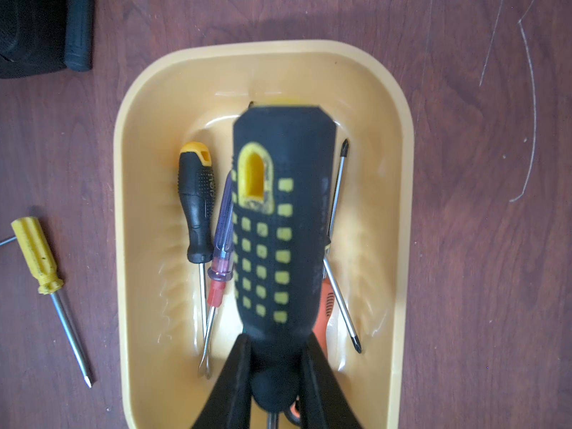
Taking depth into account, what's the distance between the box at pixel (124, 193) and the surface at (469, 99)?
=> The box at pixel (124, 193) and the surface at (469, 99) sit about 242 millimeters from each other.
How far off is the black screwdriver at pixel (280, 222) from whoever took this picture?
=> In camera coordinates, the black screwdriver at pixel (280, 222) has a depth of 62 millimeters.
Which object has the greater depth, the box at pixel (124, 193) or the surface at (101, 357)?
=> Of the box at pixel (124, 193) and the surface at (101, 357), the one sitting further away is the surface at (101, 357).
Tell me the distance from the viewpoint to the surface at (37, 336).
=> The surface at (37, 336) sits 232 millimeters from the camera.
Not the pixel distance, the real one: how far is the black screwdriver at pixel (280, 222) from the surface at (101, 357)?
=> As the crow flies, the black screwdriver at pixel (280, 222) to the surface at (101, 357) is 273 millimeters.
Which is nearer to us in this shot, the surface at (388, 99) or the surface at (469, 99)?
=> Between the surface at (469, 99) and the surface at (388, 99), the nearer to the camera turns out to be the surface at (388, 99).
